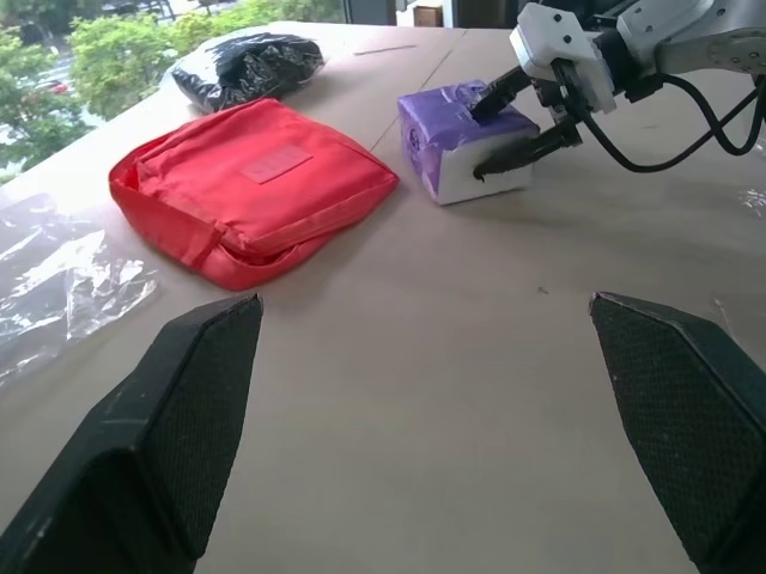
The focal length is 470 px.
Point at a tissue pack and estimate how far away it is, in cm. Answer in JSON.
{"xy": [468, 139], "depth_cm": 37.8}
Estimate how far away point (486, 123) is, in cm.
38.4
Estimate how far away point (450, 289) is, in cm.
34.1
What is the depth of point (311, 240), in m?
0.393
